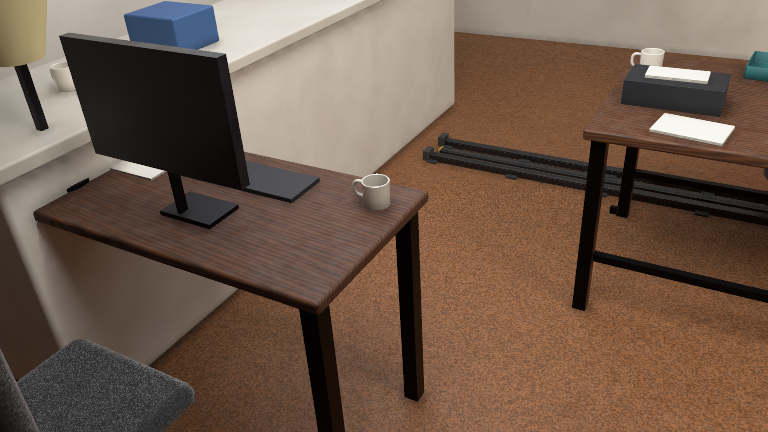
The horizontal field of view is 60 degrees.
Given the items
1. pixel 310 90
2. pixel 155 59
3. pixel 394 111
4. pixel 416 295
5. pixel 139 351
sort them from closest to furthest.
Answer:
pixel 155 59 < pixel 416 295 < pixel 139 351 < pixel 310 90 < pixel 394 111

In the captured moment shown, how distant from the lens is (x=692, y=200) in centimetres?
313.4

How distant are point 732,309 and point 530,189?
115.3 cm

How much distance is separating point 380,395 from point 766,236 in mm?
1894

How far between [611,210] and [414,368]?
1.146 metres

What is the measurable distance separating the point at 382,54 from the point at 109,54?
201.7 centimetres

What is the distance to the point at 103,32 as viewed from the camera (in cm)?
308.1

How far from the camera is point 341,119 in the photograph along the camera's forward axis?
10.536 feet

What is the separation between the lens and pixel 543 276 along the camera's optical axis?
275.9cm

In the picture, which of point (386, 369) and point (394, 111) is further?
point (394, 111)

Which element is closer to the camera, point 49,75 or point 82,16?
point 49,75

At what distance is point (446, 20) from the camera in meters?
4.020

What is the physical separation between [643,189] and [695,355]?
3.814 feet

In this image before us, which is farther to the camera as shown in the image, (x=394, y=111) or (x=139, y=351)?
(x=394, y=111)

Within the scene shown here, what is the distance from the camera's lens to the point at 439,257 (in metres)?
2.918

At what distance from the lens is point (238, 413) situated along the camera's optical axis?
7.257 ft

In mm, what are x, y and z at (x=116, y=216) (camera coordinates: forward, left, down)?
(1826, 737, 1)

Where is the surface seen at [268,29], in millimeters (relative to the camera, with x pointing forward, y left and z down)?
(2727, 475, -767)

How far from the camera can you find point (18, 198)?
183.0 cm

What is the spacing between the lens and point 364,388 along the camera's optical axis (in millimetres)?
2277

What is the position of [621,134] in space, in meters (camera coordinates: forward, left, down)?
(2.129, -0.763, -0.262)

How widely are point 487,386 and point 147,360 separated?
48.00 inches

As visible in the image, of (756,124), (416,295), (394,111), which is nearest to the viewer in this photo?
(416,295)
